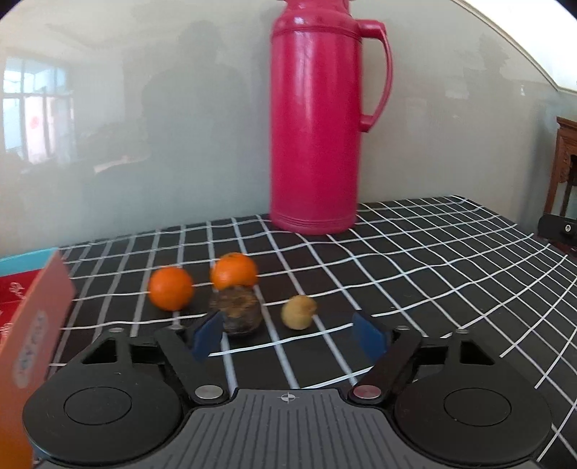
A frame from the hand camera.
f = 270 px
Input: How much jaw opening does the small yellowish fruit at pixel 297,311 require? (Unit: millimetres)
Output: Best guess: 25 millimeters.
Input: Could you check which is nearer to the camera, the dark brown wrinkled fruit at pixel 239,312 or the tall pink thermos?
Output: That's the dark brown wrinkled fruit.
